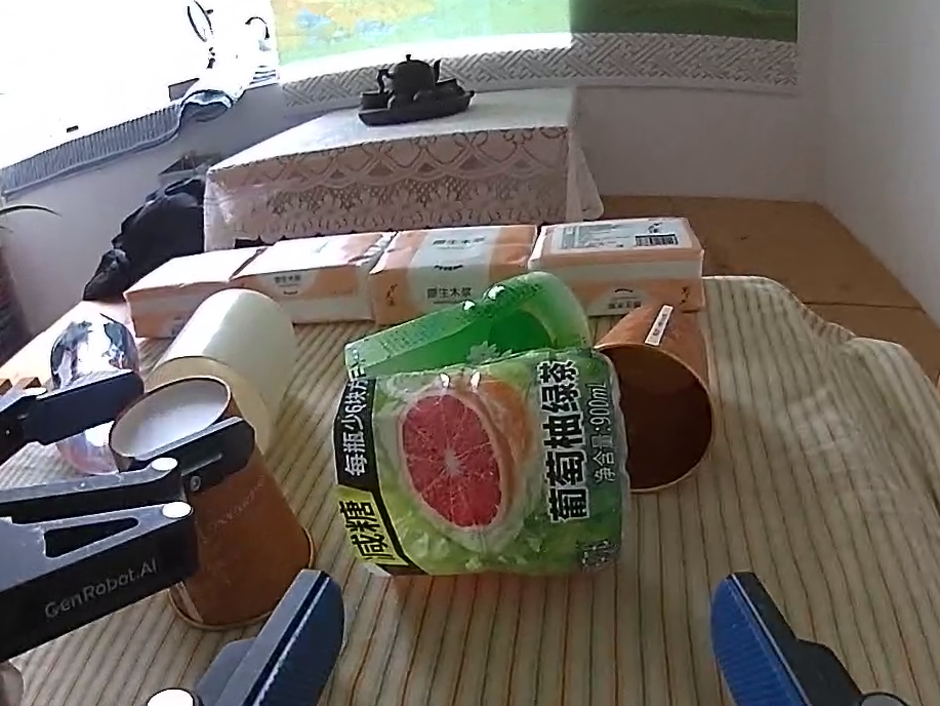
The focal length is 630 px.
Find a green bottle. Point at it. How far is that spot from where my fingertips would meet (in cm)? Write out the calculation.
Where the fingertips would meet: pixel (531, 586), depth: about 12.9 cm
Green bottle: pixel (530, 311), depth: about 31.2 cm
Forward = object depth - fingertip depth = 31.2 - 12.9 = 18.3 cm
Right of the fingertips: about 0.1 cm
Down from the fingertips: about -8.7 cm
Distance = sqrt(forward^2 + right^2 + down^2) = sqrt(18.3^2 + 0.1^2 + (-8.7)^2) = 20.3 cm
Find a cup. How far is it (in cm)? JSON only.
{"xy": [251, 538], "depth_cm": 22.5}
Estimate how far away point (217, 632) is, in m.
0.227
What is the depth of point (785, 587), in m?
0.224
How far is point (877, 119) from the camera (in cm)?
119.0
